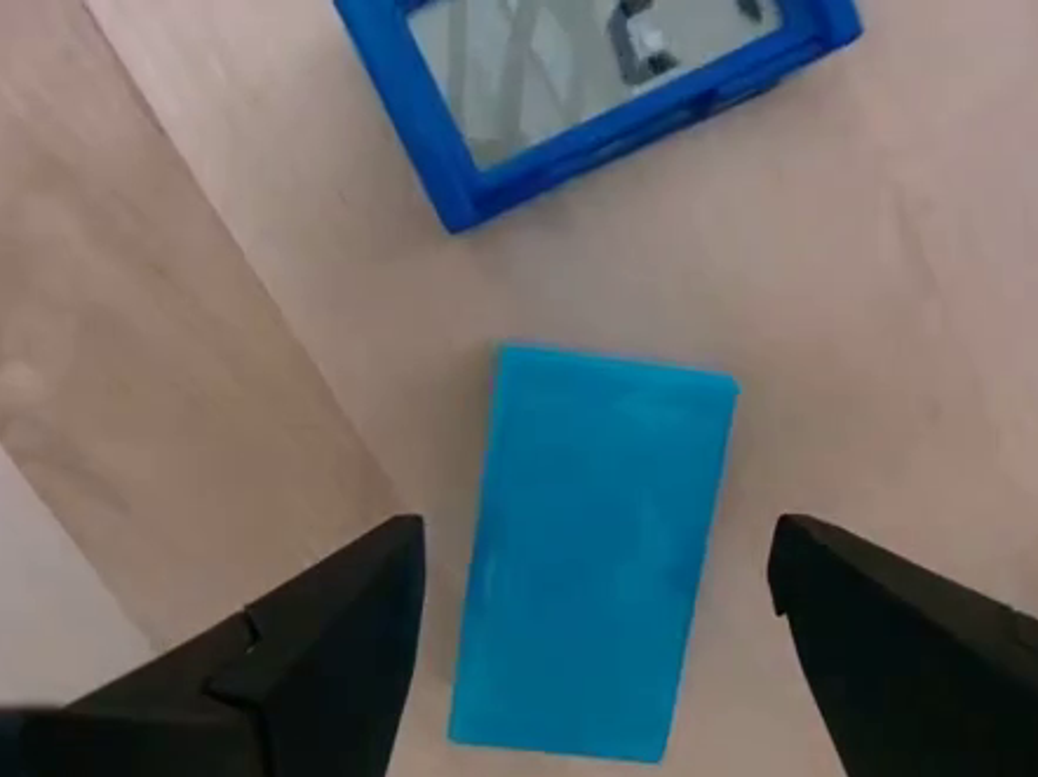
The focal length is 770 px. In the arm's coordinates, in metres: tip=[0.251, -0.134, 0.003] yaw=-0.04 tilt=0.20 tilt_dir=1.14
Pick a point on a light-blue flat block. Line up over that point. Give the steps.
Light-blue flat block: at (592, 557)
Going straight down, the gripper lands at: (612, 543)
Offset right in the image ≈ -0.003 m
Offset up in the image ≈ -0.002 m
Image right, in the arm's axes = (cos(yaw), sin(yaw)) = (cos(-0.04), sin(-0.04)) = (0.999, -0.040)
Image up, in the arm's axes = (-sin(yaw), cos(yaw)) = (0.040, 0.999)
Move = offset right * image right + offset up * image up = -0.003 * (0.999, -0.040) + (-0.002) * (0.040, 0.999) = (-0.003, -0.002) m
New position = tip + move = (0.251, -0.134) + (-0.003, -0.002) = (0.248, -0.136) m
Length of the move = sqrt((-0.003)^2 + (-0.002)^2) = 0.004 m
Already lined up (within 0.02 m)? 0.004 < 0.02, so yes
